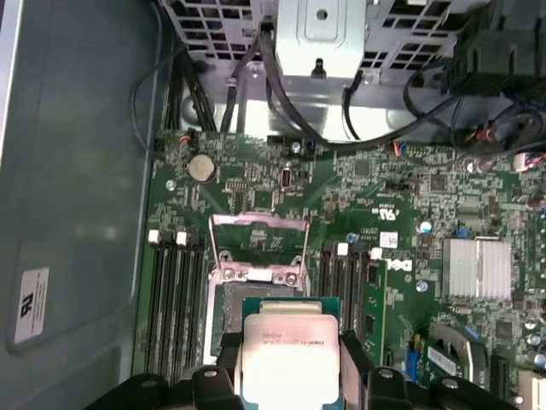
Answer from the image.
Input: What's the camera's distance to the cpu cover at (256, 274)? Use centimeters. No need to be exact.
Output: approximately 25 cm
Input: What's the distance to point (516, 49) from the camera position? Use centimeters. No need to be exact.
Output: approximately 19 cm
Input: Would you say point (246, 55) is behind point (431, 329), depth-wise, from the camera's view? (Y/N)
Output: Y
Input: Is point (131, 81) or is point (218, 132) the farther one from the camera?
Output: point (218, 132)
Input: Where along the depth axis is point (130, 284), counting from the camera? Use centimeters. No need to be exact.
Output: approximately 25 cm
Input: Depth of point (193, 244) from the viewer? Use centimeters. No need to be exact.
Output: approximately 25 cm
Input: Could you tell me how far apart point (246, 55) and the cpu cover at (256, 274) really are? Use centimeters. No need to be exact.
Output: approximately 17 cm
